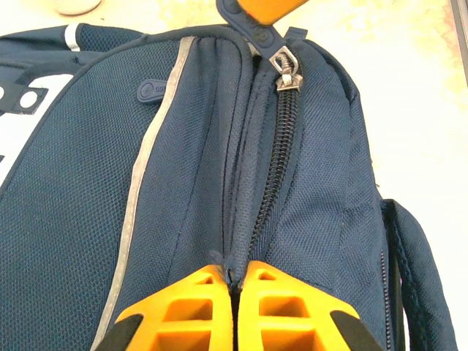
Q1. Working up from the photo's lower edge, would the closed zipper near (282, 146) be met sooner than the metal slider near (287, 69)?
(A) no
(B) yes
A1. B

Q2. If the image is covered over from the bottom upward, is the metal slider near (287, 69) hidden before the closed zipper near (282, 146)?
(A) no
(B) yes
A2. A

